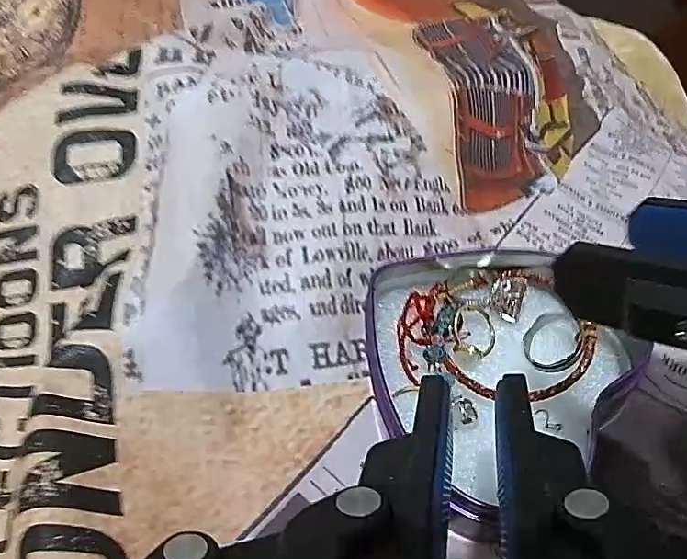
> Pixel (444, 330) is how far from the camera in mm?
Maybe 191 millimeters.
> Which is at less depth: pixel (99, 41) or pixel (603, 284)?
Pretty sure it's pixel (603, 284).
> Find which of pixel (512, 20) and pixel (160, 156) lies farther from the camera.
I think pixel (512, 20).
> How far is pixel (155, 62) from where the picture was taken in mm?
It's roughly 258 millimeters from the lens.
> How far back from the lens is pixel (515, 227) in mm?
Estimated at 245 millimeters.
